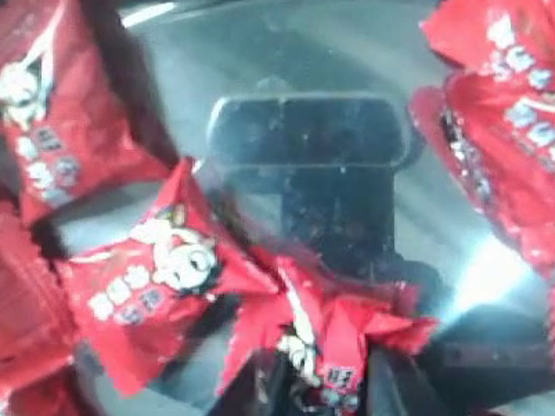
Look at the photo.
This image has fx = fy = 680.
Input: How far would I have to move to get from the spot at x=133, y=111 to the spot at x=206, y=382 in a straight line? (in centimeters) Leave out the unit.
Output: 5.3
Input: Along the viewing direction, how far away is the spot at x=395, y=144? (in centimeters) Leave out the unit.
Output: 12.8
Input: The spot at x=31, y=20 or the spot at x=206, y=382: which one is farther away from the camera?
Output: spot at x=206, y=382
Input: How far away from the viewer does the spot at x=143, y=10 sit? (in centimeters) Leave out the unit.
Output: 12.6
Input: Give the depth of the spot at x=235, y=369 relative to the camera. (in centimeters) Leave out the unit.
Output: 11.5
